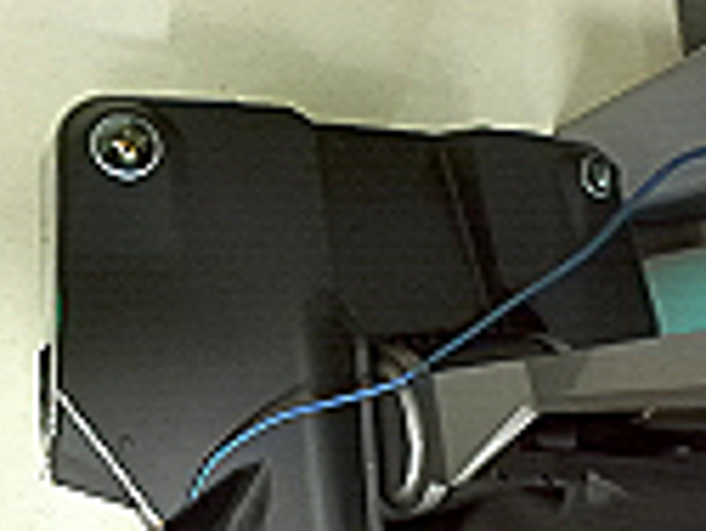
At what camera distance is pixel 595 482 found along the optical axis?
278 millimetres

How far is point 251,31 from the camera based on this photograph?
79.9 centimetres

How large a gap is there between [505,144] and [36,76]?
1.986 feet

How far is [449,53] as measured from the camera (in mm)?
961

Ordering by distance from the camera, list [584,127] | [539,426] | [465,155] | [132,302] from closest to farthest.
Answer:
[539,426], [132,302], [465,155], [584,127]

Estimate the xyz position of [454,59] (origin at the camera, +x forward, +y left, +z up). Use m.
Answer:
(0.964, -0.189, 0.386)

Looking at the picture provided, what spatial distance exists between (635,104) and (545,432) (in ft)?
2.440

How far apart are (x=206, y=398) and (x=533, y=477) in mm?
242

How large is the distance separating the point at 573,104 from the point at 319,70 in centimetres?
56.7

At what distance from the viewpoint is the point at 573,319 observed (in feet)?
1.902

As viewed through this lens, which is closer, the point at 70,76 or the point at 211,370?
the point at 211,370

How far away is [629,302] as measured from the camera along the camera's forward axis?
628 mm

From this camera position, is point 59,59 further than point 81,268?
Yes

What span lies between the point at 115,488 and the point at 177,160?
10.53 inches

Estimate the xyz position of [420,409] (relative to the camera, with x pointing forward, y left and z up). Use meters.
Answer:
(0.372, -0.049, -0.104)

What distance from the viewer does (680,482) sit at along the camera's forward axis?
23.8cm

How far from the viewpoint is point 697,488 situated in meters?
0.233

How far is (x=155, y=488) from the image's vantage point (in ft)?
1.226

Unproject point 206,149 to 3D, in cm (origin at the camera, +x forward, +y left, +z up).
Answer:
(45.0, 13.0, 10.3)

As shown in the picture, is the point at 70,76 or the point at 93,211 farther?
the point at 70,76

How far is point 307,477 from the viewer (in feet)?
1.321

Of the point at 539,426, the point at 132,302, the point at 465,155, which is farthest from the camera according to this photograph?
the point at 465,155

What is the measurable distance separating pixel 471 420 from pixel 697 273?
0.596 m
